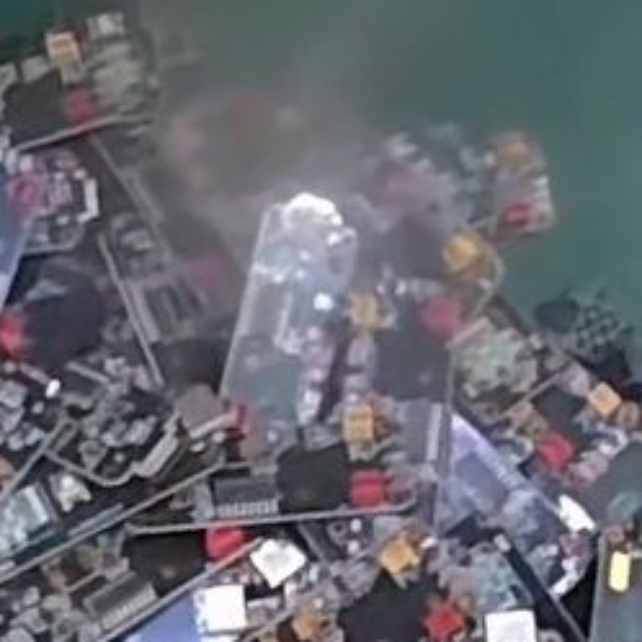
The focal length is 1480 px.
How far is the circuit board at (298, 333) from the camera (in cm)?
26.6
